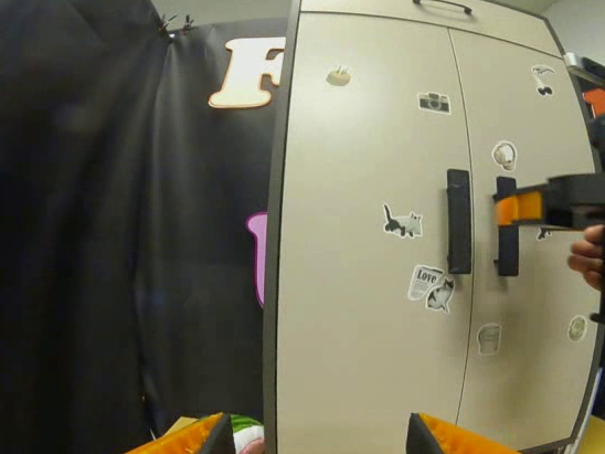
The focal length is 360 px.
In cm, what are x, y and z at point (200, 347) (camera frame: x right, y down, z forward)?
(-27.5, 35.4, 85.6)

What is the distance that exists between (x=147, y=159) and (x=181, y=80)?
30.4 cm

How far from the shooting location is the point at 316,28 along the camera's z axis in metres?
0.48

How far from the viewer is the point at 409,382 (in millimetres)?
400

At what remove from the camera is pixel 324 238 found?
1.394 ft

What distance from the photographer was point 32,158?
0.51 metres

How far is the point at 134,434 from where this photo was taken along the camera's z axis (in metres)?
0.74

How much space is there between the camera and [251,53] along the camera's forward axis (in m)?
0.94

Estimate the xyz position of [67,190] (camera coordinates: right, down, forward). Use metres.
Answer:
(-0.494, -0.102, 0.626)

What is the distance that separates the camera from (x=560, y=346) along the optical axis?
0.39m

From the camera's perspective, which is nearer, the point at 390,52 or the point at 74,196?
the point at 390,52

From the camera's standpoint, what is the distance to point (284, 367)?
0.41 meters

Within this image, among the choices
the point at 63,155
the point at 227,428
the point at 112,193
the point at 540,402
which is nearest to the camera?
the point at 227,428

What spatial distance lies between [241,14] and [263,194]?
0.75 meters

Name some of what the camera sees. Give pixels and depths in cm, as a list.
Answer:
- shoe cabinet [426, 238]: 42.2 cm

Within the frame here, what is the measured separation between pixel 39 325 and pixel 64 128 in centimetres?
44.7

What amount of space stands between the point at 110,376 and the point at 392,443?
2.298 ft

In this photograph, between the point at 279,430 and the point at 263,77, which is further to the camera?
the point at 263,77
